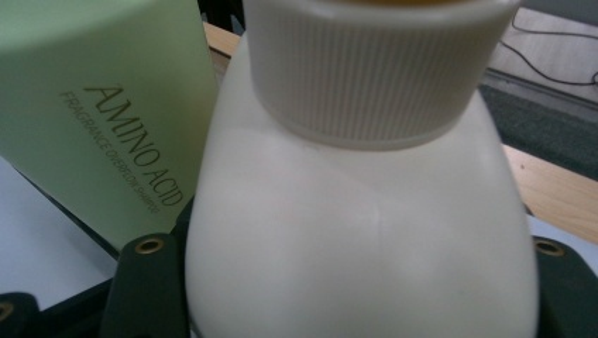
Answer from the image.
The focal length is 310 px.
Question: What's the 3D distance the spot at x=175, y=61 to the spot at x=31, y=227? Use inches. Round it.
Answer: 10

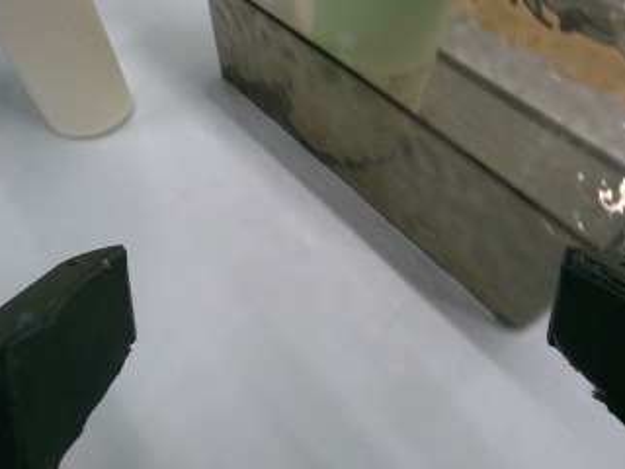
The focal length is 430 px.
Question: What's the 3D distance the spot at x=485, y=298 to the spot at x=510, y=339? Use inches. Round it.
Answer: 1

